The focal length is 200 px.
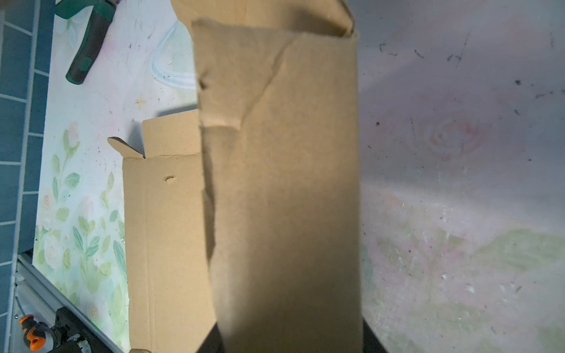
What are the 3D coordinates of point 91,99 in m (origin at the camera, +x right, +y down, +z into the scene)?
(-0.338, -0.136, 0.347)

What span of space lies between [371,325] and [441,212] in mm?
115

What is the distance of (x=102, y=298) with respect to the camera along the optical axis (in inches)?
13.57

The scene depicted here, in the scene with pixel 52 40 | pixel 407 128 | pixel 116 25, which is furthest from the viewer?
pixel 52 40

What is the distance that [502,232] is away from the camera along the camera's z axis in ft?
0.50

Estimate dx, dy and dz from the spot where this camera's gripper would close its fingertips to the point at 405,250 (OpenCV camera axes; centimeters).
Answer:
(10.5, 0.5, 7.9)

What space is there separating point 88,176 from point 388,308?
492mm

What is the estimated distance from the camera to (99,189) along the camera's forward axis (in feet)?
1.12

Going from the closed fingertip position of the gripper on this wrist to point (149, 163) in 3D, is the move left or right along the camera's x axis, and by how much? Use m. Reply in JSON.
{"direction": "left", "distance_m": 0.186}

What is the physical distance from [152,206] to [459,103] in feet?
1.15

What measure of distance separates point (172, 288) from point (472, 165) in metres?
0.35

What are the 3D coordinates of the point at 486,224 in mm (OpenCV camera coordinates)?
(157, 30, 154)

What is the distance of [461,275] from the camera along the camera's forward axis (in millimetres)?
161

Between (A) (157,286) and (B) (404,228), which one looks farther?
(A) (157,286)

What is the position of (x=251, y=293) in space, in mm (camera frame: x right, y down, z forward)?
(-10, 31, 60)

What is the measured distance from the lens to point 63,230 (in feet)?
1.27

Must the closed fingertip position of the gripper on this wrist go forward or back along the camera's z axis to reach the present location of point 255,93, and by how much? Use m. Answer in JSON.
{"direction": "back", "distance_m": 0.042}

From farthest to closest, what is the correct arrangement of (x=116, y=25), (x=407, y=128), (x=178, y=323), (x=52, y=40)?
(x=52, y=40)
(x=116, y=25)
(x=178, y=323)
(x=407, y=128)

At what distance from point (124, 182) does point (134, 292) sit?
154 millimetres

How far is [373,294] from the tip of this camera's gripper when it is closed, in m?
0.13

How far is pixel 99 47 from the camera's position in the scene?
33.0 cm

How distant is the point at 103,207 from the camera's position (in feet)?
1.11

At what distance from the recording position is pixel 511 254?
150 millimetres

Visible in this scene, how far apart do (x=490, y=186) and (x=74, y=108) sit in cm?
60.5

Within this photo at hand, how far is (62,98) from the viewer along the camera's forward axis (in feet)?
1.26

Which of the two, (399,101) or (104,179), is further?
(104,179)

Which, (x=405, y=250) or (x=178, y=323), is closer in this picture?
(x=405, y=250)
